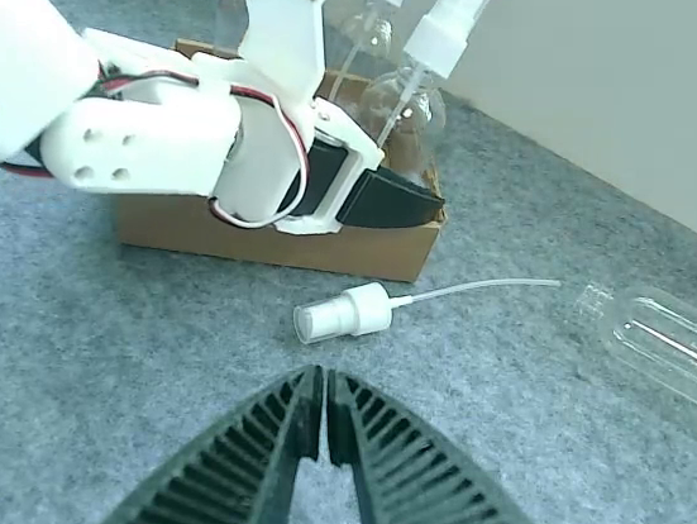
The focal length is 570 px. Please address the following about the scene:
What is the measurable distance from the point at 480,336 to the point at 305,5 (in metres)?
0.181

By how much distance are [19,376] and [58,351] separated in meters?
0.016

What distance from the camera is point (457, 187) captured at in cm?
38.7

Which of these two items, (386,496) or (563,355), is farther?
(563,355)

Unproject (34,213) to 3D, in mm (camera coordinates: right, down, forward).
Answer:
(-152, -24, 283)

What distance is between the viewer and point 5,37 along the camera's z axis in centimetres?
12.2

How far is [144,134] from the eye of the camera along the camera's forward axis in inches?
5.99

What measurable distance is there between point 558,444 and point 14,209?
276 millimetres

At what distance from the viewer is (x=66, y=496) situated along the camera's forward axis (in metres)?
0.190

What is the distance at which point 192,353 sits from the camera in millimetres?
242

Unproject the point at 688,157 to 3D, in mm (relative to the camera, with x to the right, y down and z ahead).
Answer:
(240, -74, 398)

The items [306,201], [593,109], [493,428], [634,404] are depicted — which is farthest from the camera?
[593,109]

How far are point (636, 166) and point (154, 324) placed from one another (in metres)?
0.360

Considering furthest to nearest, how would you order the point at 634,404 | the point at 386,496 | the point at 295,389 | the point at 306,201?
the point at 634,404 > the point at 306,201 > the point at 295,389 > the point at 386,496

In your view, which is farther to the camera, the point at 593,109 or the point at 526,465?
the point at 593,109

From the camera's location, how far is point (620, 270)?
0.356 metres

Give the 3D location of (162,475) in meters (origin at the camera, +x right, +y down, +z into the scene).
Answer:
(-0.029, 0.033, 0.090)

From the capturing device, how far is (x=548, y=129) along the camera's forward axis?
1.492 ft

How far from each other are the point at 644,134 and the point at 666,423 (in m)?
0.230

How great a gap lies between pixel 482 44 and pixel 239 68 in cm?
32.3

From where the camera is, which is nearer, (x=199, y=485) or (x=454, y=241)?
(x=199, y=485)

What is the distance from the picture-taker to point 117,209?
0.861 ft

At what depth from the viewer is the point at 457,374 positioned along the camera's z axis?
263mm
